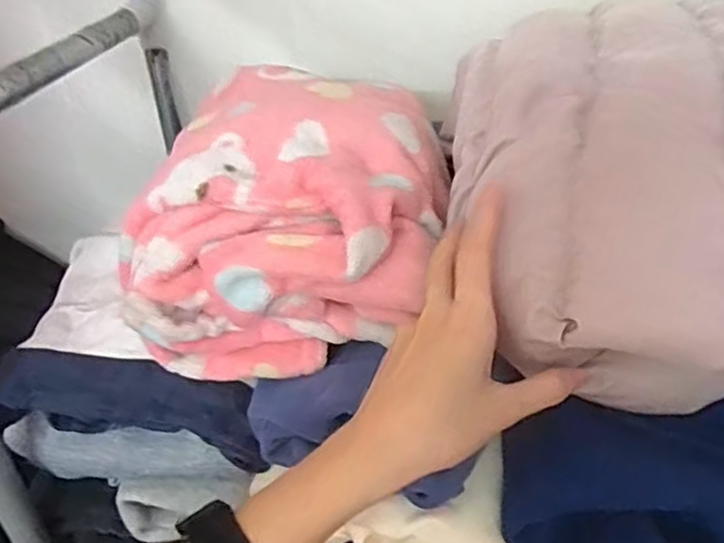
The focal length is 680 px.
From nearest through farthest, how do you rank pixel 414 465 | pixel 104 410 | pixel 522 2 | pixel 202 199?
pixel 414 465 < pixel 202 199 < pixel 104 410 < pixel 522 2

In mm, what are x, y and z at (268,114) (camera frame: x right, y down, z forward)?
(-60, -101, 438)

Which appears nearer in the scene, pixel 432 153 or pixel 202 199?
pixel 202 199

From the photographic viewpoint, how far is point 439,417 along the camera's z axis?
0.302 m

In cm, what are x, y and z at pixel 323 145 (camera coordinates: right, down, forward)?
(-2.4, -7.7, 41.5)

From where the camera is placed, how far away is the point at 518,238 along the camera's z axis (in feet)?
1.171

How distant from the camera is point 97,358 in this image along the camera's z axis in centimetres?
48.5

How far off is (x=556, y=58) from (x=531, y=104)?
0.057 metres

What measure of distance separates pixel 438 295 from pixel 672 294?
11.0 cm

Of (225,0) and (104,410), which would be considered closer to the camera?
(104,410)

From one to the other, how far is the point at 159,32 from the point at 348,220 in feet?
1.503

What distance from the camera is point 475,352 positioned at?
12.56 inches

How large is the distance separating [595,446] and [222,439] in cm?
24.4

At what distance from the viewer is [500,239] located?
0.363 meters

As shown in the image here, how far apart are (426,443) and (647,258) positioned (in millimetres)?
137

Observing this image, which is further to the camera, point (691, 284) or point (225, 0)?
point (225, 0)

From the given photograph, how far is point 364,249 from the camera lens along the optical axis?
14.87 inches

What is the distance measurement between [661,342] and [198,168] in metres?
0.267

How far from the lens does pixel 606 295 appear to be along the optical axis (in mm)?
320

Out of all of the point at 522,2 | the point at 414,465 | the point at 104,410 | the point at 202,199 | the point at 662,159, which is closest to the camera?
the point at 414,465

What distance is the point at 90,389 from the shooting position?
0.452 metres

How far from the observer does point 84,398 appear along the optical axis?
17.49 inches

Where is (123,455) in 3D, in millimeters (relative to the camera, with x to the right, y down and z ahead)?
(-173, 134, 495)
